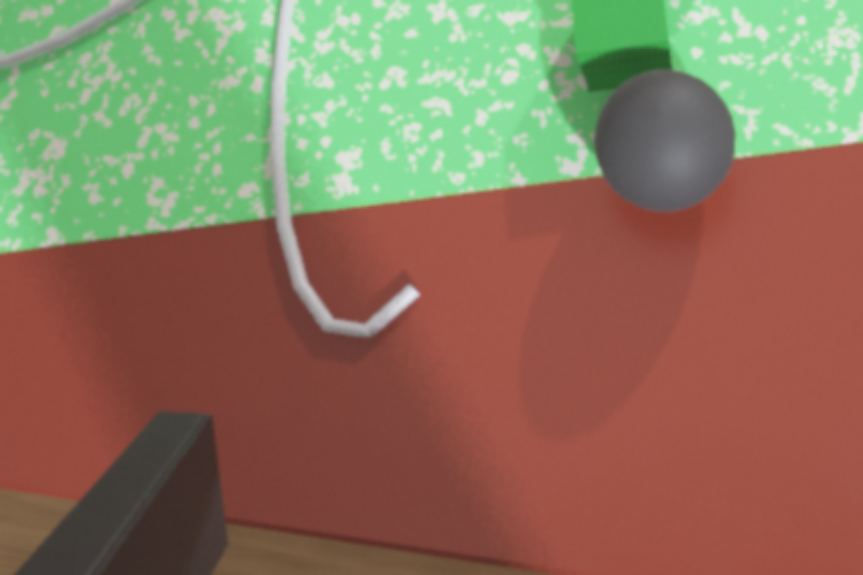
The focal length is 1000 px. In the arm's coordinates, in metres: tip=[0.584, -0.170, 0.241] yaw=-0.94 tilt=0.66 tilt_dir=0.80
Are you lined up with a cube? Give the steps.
Cube: pixel (618, 23)
Spot straight below the gripper: (671, 514)
Gap right in the image ≈ -0.015 m
Gap up in the image ≈ 0.134 m
Image right, in the arm's axes = (cos(yaw), sin(yaw)) = (cos(-0.94), sin(-0.94)) = (0.590, -0.808)
Image up, in the arm's axes = (-sin(yaw), cos(yaw)) = (0.808, 0.590)
Move = gap right × image right + gap up × image up = -0.015 × (0.590, -0.808) + 0.134 × (0.808, 0.590) = (0.099, 0.091) m
New position = tip + move = (0.584, -0.170) + (0.099, 0.091) = (0.683, -0.079) m
Length of the move = √(0.099² + 0.091²) = 0.134 m
Lined up (within 0.02 m)? 0.134 ≥ 0.02, so no
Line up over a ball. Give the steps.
Ball: pixel (665, 140)
Spot straight below the gripper: (671, 514)
Gap right in the image ≈ 0.000 m
Gap up in the image ≈ 0.094 m
Image right, in the arm's axes = (cos(yaw), sin(yaw)) = (cos(-0.94), sin(-0.94)) = (0.590, -0.808)
Image up, in the arm's axes = (-sin(yaw), cos(yaw)) = (0.808, 0.590)
Move = gap right × image right + gap up × image up = 0.000 × (0.590, -0.808) + 0.094 × (0.808, 0.590) = (0.076, 0.055) m
New position = tip + move = (0.584, -0.170) + (0.076, 0.055) = (0.660, -0.115) m
Length of the move = √(0.076² + 0.055²) = 0.094 m
Lined up already (within 0.02 m)? 0.094 ≥ 0.02, so no
